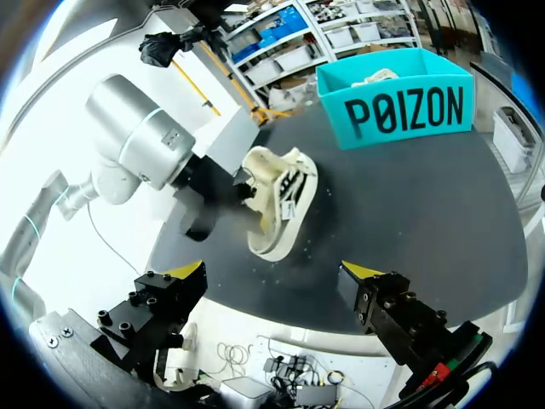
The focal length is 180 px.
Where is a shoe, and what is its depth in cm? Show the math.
Position in the image: (277, 205)
Opposite edges: (280, 156), (280, 260)
Size in pixels = 260 - 156 = 104 px
Actual size: about 20.2 cm
Depth = focal length * actual size / size in pixels = 180 * 20.2 / 104 = 35.0 cm
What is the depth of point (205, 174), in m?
0.24
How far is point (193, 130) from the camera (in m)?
1.80
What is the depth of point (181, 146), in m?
0.20
